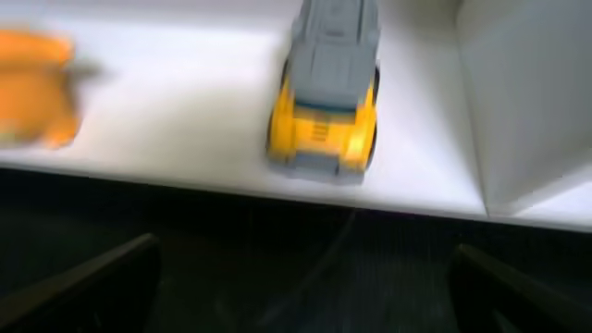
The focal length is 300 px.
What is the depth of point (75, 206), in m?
0.275
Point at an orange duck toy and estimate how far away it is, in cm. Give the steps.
Location: (33, 88)
Endpoints: (40, 31), (40, 140)
Size in the image = 140 − 31 = 109 px
Actual size ≈ 6.7 cm
Distance from the camera = focal length × actual size / size in the image = 300 × 6.7 / 109 = 18.4 cm
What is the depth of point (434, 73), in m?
0.219
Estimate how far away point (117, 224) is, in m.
0.267
